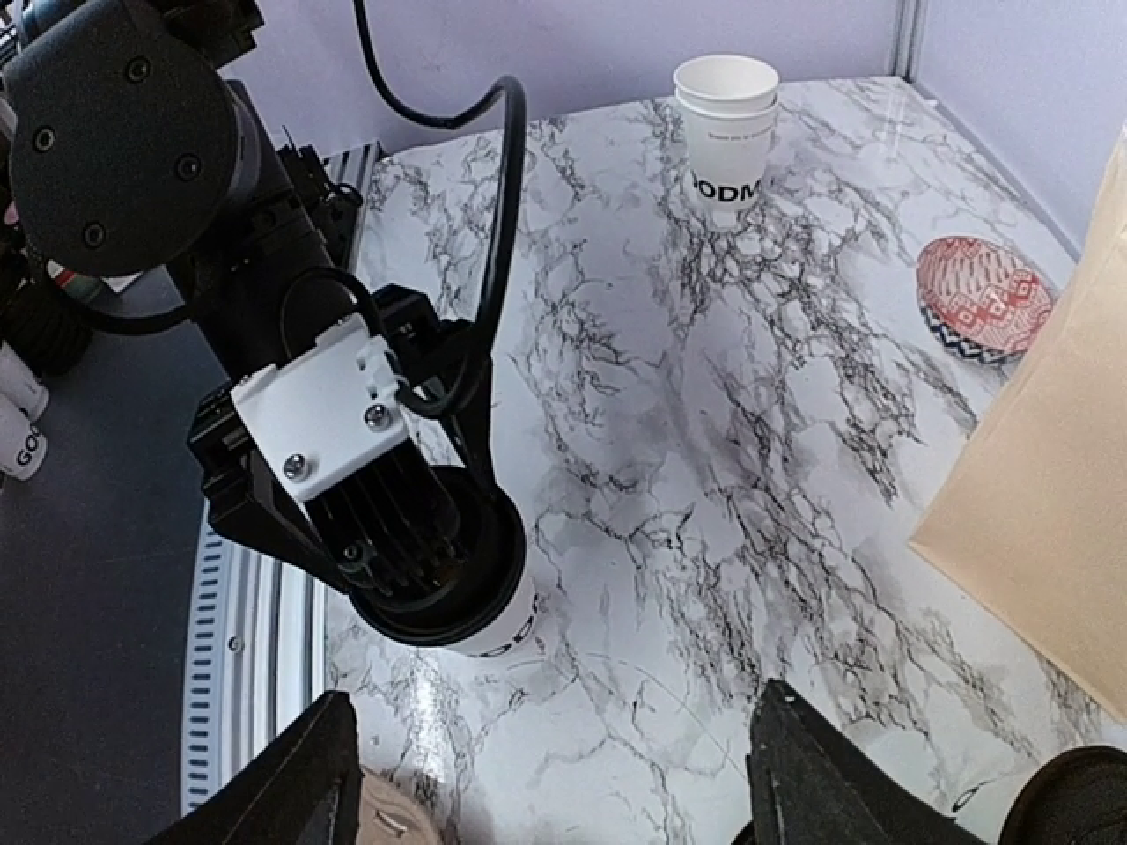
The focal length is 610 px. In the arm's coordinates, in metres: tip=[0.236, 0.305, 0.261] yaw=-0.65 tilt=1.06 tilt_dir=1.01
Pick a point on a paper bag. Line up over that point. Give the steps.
Paper bag: pixel (1027, 520)
Going straight down, the gripper lands at: (621, 764)
Error right in the image ~ 0.212 m
Error up in the image ~ 0.077 m
Image right, in the arm's axes = (cos(yaw), sin(yaw)) = (cos(-0.65), sin(-0.65)) = (0.796, -0.605)
Image up, in the arm's axes = (-sin(yaw), cos(yaw)) = (0.605, 0.796)
Move = error right * image right + error up * image up = 0.212 * (0.796, -0.605) + 0.077 * (0.605, 0.796) = (0.215, -0.067) m
New position = tip + move = (0.236, 0.305) + (0.215, -0.067) = (0.451, 0.238) m
Length of the move = sqrt(0.215**2 + (-0.067)**2) = 0.225 m
Lined up before moving (within 0.02 m)? 0.225 >= 0.02, so no
